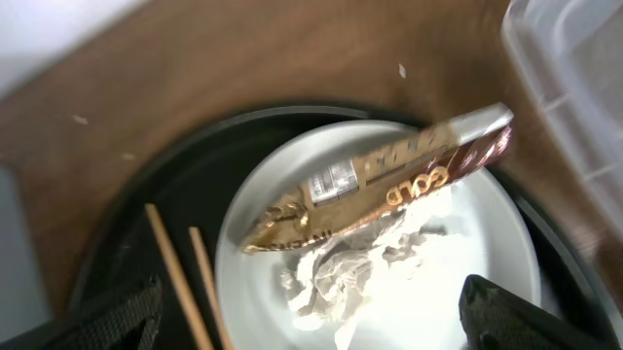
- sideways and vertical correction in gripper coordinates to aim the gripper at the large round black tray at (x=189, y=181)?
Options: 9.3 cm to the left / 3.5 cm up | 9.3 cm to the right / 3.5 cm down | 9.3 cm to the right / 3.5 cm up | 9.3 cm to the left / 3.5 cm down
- 9.3 cm to the left / 3.5 cm down
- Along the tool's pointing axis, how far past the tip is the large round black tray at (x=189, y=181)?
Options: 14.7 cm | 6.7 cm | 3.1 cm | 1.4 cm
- 14.7 cm
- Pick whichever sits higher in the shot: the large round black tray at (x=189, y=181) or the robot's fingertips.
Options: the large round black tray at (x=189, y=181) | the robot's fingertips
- the large round black tray at (x=189, y=181)
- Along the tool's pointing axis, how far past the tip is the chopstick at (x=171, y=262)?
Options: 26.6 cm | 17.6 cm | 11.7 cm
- 11.7 cm
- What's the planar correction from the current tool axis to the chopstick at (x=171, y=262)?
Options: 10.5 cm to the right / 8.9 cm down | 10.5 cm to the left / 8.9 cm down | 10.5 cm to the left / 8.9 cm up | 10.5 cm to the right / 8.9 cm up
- 10.5 cm to the left / 8.9 cm down
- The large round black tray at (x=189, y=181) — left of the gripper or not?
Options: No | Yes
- Yes
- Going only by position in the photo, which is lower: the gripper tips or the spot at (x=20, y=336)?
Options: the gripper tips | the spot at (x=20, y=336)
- the spot at (x=20, y=336)
